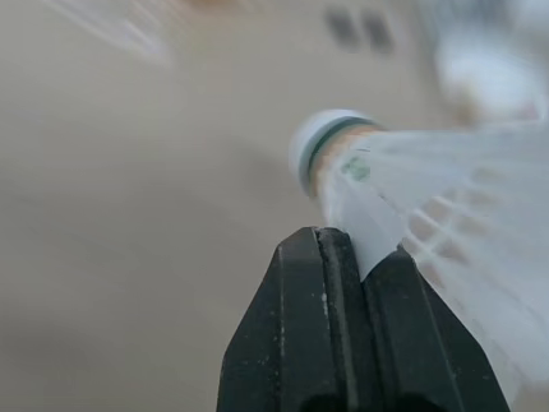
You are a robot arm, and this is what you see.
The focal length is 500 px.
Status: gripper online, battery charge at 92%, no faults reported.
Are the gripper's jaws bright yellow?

No, the gripper's jaws are black.

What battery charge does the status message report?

The status message reports a battery charge of 92%.

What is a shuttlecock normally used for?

It is hit back and forth over a net with rackets in the game of badminton.

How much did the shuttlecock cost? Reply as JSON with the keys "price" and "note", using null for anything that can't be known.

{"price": null, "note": "The photo can't show what the shuttlecock cost."}

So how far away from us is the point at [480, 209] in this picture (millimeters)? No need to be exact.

Roughly 120 millimetres.

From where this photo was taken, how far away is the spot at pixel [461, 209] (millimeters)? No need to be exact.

Roughly 120 millimetres.

